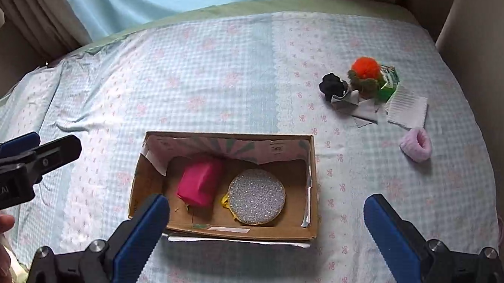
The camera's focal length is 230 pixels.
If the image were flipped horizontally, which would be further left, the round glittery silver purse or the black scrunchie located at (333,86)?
the black scrunchie
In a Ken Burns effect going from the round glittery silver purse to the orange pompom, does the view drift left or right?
right
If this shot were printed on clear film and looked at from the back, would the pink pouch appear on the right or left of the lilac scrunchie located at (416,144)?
right
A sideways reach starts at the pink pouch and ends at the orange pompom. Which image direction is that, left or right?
right
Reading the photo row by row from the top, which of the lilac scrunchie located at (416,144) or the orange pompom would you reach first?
the orange pompom
